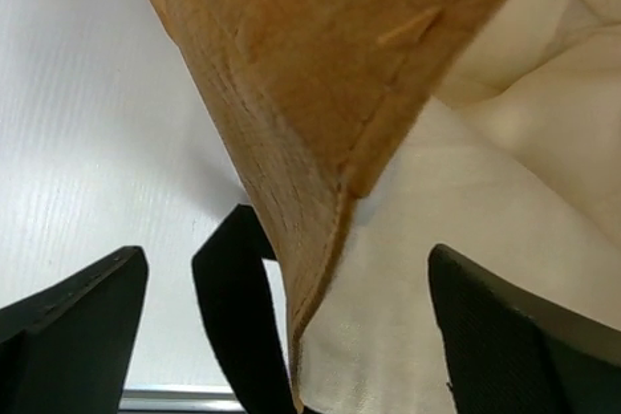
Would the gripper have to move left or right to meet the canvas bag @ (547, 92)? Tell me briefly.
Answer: I'd say right.
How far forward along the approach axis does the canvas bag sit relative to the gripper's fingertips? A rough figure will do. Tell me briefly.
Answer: The canvas bag: 0.17 m.
